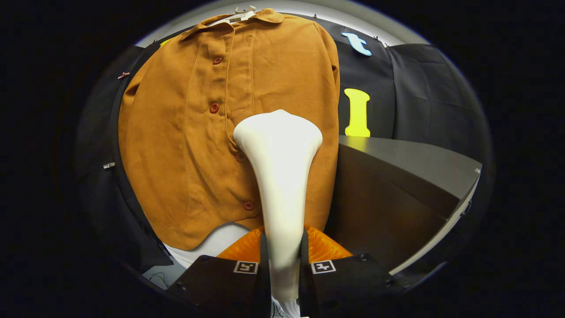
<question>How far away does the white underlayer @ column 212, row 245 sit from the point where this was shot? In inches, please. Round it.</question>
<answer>7 in.</answer>
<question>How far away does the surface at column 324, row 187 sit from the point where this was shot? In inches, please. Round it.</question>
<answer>7 in.</answer>
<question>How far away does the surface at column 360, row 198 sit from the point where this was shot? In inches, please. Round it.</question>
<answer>5 in.</answer>
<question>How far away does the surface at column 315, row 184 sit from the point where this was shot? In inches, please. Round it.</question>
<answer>7 in.</answer>
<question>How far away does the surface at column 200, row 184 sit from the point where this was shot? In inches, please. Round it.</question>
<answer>7 in.</answer>
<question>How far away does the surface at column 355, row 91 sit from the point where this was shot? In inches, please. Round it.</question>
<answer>24 in.</answer>
